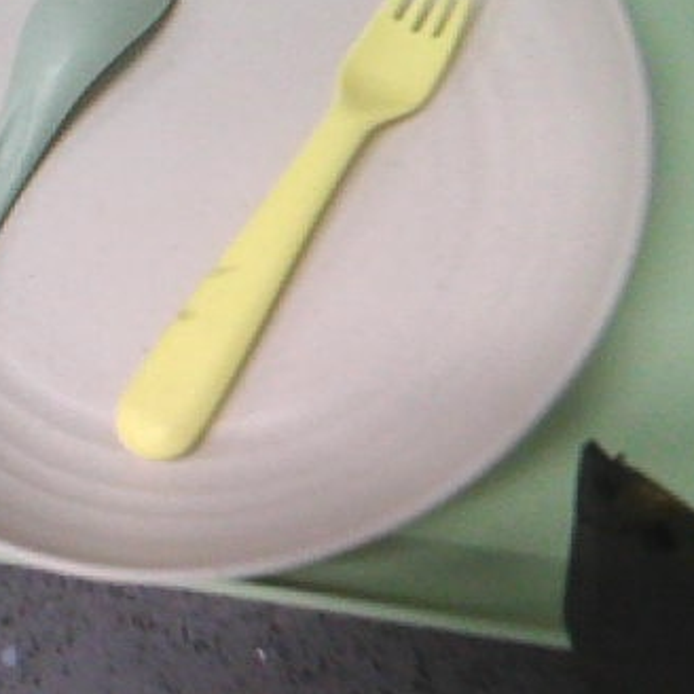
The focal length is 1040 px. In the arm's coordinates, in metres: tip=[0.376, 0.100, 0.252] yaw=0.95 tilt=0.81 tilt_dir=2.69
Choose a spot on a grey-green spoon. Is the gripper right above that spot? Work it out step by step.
Grey-green spoon: pixel (15, 147)
Spot straight below the gripper: (373, 656)
Offset right in the image ≈ -0.087 m
Offset up in the image ≈ 0.134 m
Image right, in the arm's axes = (cos(yaw), sin(yaw)) = (cos(0.95), sin(0.95)) = (0.582, 0.813)
Image up, in the arm's axes = (-sin(yaw), cos(yaw)) = (-0.813, 0.582)
Move = offset right × image right + offset up × image up = -0.087 × (0.582, 0.813) + 0.134 × (-0.813, 0.582) = (-0.160, 0.007) m
New position = tip + move = (0.376, 0.100) + (-0.160, 0.007) = (0.216, 0.107) m
Distance to move = √((-0.160)² + 0.007²) = 0.160 m
Lined up (within 0.02 m)? 0.160 ≥ 0.02, so no
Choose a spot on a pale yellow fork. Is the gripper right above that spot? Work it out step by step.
Pale yellow fork: pixel (288, 240)
Spot straight below the gripper: (373, 656)
Offset right in the image ≈ -0.013 m
Offset up in the image ≈ 0.099 m
Image right, in the arm's axes = (cos(yaw), sin(yaw)) = (cos(0.95), sin(0.95)) = (0.582, 0.813)
Image up, in the arm's axes = (-sin(yaw), cos(yaw)) = (-0.813, 0.582)
Move = offset right × image right + offset up × image up = -0.013 × (0.582, 0.813) + 0.099 × (-0.813, 0.582) = (-0.088, 0.047) m
New position = tip + move = (0.376, 0.100) + (-0.088, 0.047) = (0.288, 0.147) m
Distance to move = √((-0.088)² + 0.047²) = 0.100 m
Lined up (within 0.02 m)? 0.100 ≥ 0.02, so no
